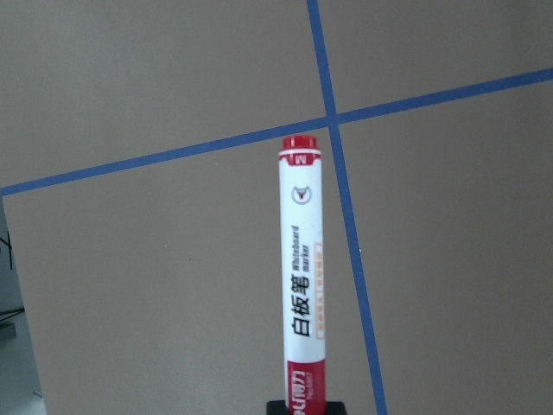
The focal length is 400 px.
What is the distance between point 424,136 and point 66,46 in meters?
0.39

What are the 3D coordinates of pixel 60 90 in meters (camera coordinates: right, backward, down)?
(-0.238, -0.443, -0.131)

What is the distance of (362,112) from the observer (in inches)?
14.94

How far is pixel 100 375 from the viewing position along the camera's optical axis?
18.25 inches

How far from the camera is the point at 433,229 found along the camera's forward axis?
1.233 ft

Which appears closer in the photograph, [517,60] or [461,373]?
[517,60]

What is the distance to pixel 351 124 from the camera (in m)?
0.38

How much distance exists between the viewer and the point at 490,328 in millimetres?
373

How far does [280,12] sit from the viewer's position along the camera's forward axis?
38.7 centimetres

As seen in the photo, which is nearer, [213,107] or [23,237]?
[213,107]

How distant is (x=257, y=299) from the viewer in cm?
41.7

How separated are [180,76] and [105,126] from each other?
0.10m

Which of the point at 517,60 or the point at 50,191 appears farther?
the point at 50,191

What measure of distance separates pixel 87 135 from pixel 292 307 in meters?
0.40

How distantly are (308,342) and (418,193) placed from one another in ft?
0.94

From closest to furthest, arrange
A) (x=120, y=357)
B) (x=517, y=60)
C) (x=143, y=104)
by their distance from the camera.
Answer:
(x=517, y=60) → (x=143, y=104) → (x=120, y=357)

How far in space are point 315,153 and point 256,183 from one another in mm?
286

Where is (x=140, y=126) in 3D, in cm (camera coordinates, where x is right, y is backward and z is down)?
(-14.5, -42.7, -8.8)

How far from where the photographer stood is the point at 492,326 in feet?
1.22

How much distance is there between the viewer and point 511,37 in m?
0.35

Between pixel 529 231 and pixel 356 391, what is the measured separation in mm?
224

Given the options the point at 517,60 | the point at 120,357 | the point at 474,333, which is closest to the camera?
the point at 517,60

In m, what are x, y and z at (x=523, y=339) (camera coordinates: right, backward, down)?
(0.227, -0.368, 0.120)
